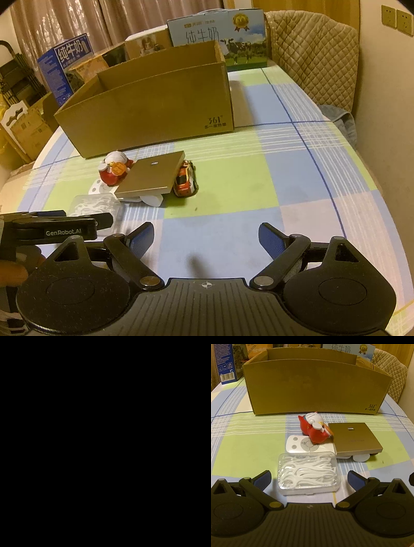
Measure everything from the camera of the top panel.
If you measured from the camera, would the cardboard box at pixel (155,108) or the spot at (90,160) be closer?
cardboard box at pixel (155,108)
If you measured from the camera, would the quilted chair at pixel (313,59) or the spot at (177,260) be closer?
spot at (177,260)
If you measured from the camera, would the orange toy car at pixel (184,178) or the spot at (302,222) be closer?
spot at (302,222)
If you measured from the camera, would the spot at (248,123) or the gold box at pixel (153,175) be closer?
gold box at pixel (153,175)
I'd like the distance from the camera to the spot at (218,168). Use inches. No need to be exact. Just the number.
11
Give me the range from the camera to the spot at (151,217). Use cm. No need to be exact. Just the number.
25
